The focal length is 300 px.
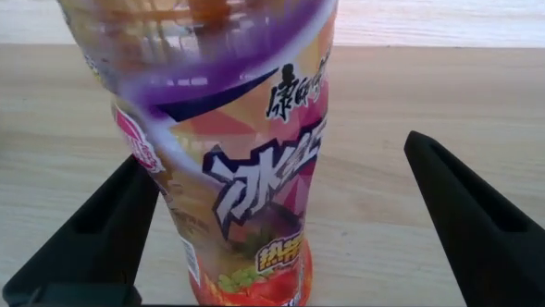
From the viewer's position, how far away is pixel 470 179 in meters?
0.091

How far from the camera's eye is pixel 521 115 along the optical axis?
0.284m

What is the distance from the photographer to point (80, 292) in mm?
60

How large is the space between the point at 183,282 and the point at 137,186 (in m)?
0.112

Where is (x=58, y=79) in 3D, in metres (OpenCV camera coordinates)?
(-0.287, -0.100, 0.393)

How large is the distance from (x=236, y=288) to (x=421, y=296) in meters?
0.111

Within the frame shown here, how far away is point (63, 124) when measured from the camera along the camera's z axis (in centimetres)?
31.2

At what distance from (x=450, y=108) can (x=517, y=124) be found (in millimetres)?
56

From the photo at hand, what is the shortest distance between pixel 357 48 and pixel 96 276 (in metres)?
0.410

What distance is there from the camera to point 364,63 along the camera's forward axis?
37.4 cm

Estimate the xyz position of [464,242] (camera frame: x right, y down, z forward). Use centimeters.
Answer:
(5.4, 2.5, 8.4)

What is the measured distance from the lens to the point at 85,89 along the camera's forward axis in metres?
0.367

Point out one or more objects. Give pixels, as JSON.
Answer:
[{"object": "bottle", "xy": [232, 154]}]

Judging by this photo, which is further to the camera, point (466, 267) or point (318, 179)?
point (318, 179)

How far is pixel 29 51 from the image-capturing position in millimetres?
471

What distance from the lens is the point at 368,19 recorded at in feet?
1.237

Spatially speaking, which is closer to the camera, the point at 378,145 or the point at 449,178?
the point at 449,178

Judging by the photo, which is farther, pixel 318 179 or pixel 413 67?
pixel 413 67
